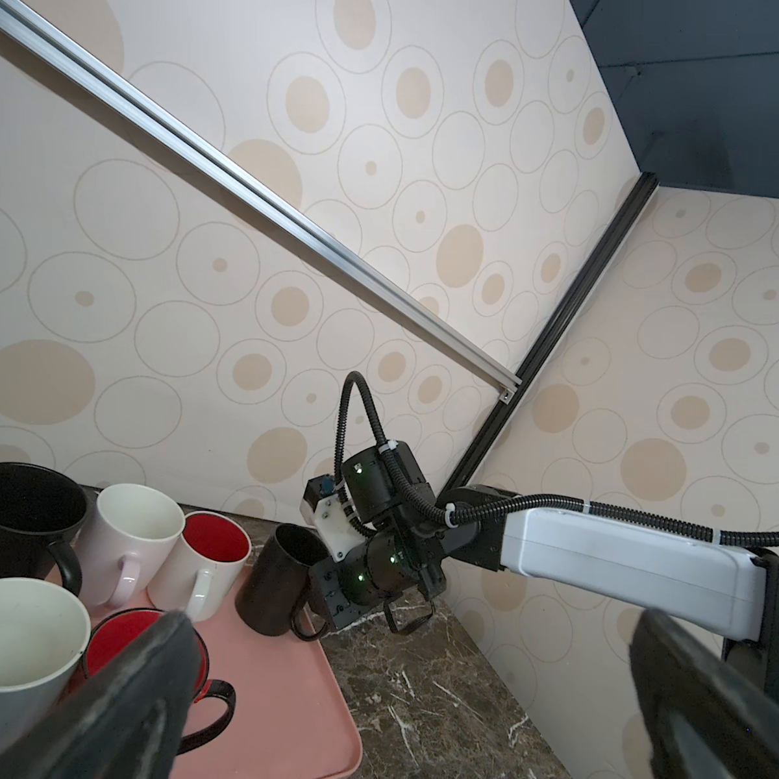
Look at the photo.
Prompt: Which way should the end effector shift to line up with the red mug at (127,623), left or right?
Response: My answer: left.

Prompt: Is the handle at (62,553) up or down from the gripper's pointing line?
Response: For pointing at the handle at (62,553), the required vertical shift in gripper coordinates is down.

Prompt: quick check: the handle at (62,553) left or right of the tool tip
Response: I'd say left.

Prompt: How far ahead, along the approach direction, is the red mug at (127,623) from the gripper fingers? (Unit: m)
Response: About 0.167 m along the axis.

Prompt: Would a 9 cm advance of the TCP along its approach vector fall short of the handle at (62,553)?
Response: Yes

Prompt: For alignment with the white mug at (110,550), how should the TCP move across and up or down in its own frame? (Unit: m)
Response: You'd move 0.268 m to the left and 0.209 m down.

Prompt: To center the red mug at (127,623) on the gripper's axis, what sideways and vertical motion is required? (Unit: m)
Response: To line the gripper up with the red mug at (127,623) in its own frame, it should move 0.224 m to the left and 0.223 m down.

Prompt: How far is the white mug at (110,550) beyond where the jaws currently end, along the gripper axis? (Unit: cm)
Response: 22.5 cm forward.

